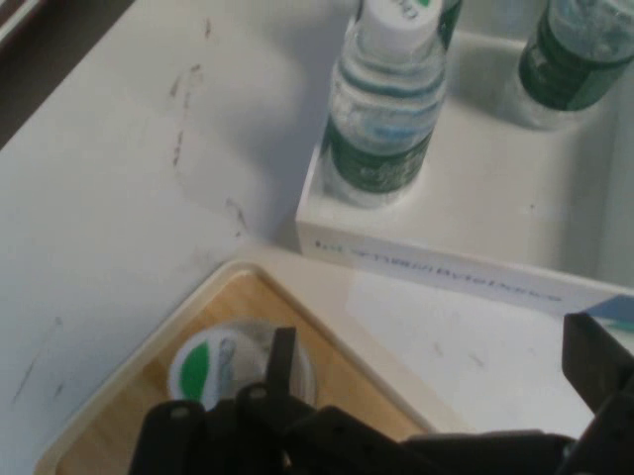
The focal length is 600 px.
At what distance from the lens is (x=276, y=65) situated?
45.2cm

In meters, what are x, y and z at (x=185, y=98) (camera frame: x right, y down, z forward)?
(-0.098, -0.103, 0.446)

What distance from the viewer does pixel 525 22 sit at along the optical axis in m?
0.431

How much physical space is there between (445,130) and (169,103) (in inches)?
7.97

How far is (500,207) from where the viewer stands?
1.355ft

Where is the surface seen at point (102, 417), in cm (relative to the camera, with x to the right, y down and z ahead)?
(-13.5, 11.3, 37.8)

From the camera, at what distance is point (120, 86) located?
45.1 centimetres

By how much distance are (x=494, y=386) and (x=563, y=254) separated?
0.328ft

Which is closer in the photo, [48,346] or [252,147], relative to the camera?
[48,346]

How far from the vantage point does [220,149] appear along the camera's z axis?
43.3cm

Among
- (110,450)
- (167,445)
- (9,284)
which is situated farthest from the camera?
(9,284)

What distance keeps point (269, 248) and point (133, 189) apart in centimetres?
10.8

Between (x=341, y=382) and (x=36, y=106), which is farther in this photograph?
(x=36, y=106)

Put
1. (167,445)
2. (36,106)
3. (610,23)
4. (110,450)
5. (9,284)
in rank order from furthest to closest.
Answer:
1. (36,106)
2. (9,284)
3. (110,450)
4. (610,23)
5. (167,445)

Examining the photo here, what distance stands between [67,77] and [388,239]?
0.938 feet

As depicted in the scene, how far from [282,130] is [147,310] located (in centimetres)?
15.9

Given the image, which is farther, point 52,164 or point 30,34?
point 30,34

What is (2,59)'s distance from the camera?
1.554 feet

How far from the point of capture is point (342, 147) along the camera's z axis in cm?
33.9

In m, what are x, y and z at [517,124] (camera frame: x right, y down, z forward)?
(0.142, -0.080, 0.430)

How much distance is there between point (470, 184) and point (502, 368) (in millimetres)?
126

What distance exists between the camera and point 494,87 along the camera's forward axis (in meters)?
0.440

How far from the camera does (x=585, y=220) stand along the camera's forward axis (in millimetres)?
408
